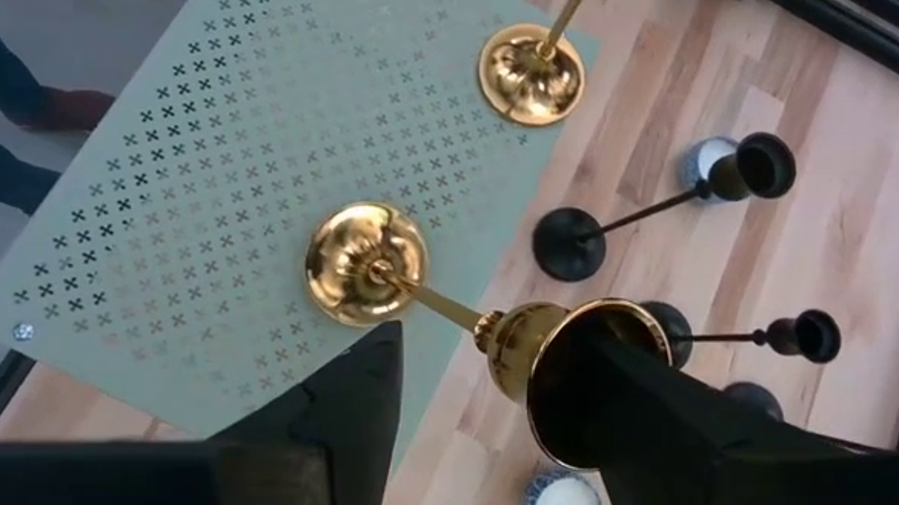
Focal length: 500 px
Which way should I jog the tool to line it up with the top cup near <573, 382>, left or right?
Right, judging by the image.
